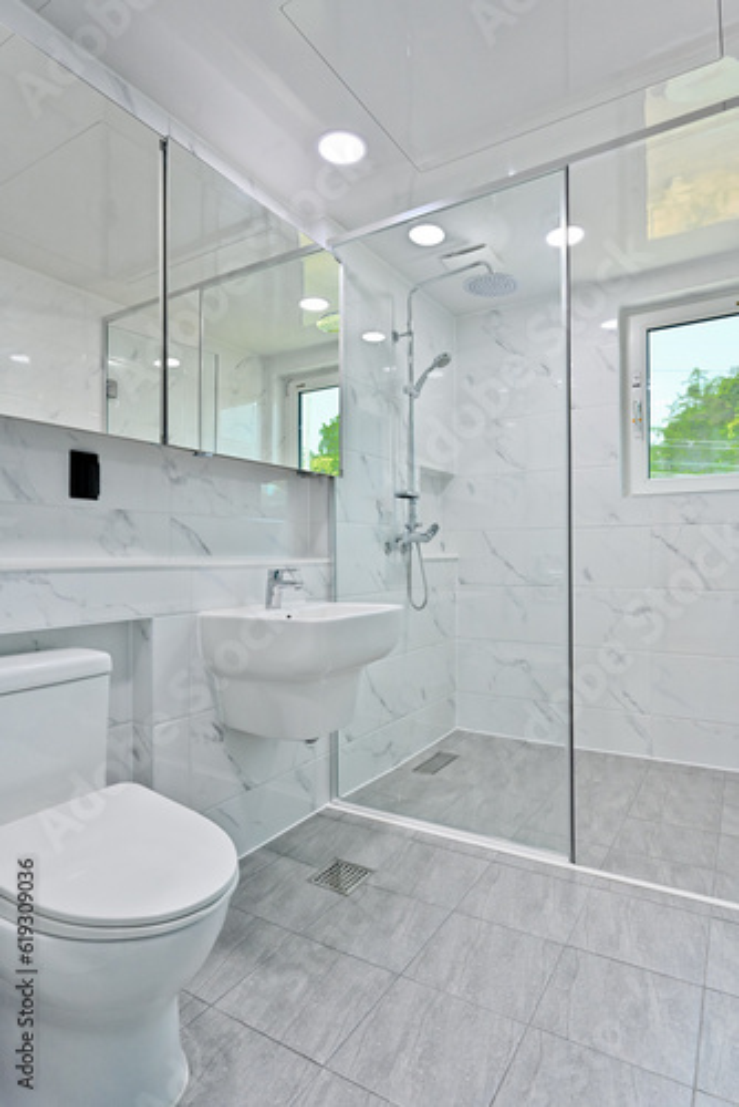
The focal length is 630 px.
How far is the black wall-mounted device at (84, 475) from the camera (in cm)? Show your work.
Opposite edges: (84, 451), (84, 500)
True span ~ 12.3 cm
Apparent span = 500 - 451 = 49 px
Distance = focal length * true span / apparent span = 630 * 12.3 / 49 = 158.1 cm
